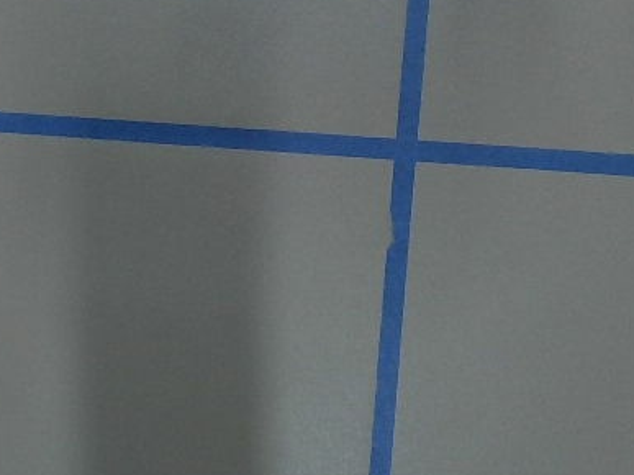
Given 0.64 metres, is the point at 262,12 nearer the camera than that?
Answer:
yep
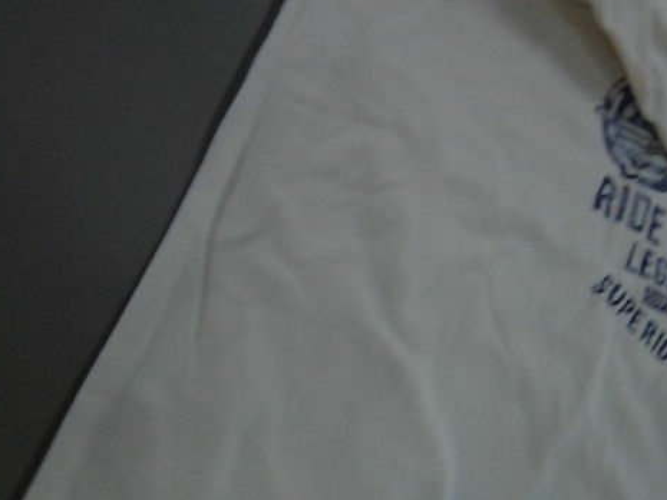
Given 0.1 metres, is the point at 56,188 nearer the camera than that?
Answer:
nope
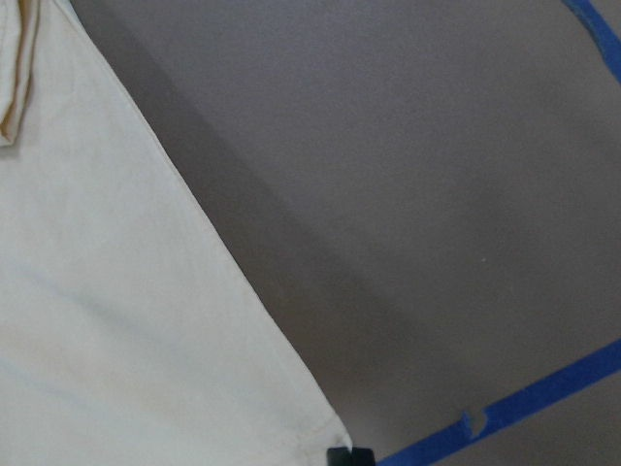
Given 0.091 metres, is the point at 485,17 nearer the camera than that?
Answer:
nope
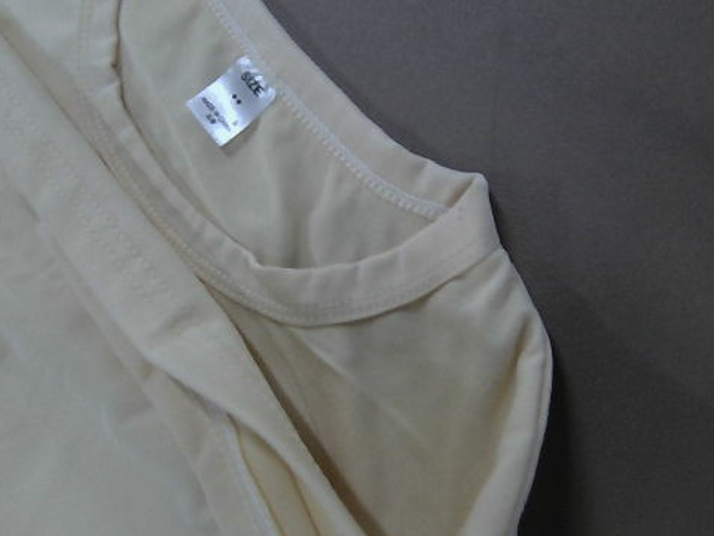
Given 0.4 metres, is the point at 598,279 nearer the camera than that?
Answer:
yep
